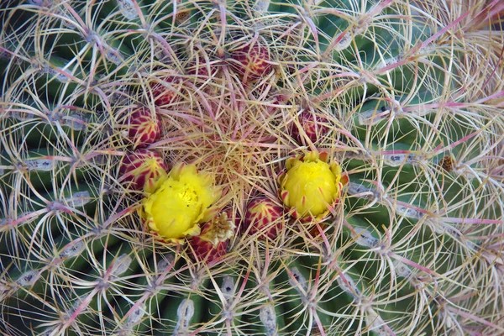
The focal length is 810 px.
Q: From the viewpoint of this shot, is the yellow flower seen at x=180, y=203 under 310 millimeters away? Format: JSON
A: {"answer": false}
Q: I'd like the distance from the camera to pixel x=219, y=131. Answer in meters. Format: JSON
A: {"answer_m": 0.40}
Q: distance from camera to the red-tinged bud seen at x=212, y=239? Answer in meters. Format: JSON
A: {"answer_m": 0.39}
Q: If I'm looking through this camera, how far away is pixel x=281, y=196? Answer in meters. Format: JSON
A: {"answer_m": 0.40}
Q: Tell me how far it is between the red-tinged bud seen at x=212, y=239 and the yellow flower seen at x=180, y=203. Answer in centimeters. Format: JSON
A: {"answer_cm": 2}
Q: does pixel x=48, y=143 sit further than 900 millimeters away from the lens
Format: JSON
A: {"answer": false}
